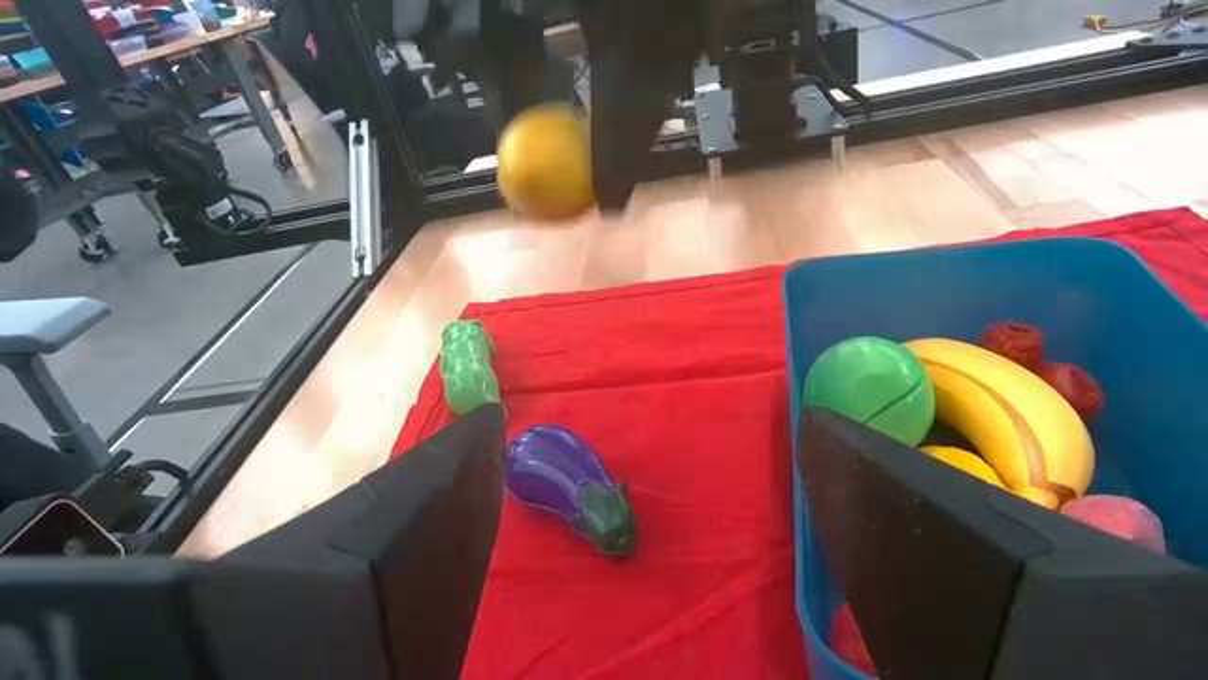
[request] In a pixel editor, which arrow, left or right, would you hold to drag a marker placed on the green ball near (865,378) over to the purple eggplant near (559,480)?
[reply] left
[request] To keep a tool well away from the purple eggplant near (559,480), on which side of the green ball near (865,378) should it wait, right or left in the image?
[reply] right
[request] Sliding the banana near (1001,405) straight sideways out of the frame, which way is the shorter trip, right or left?
[reply] right
[request] The red strawberry near (1012,339) would end up on which side, right or left, if the picture were turned through 360°?
[reply] right
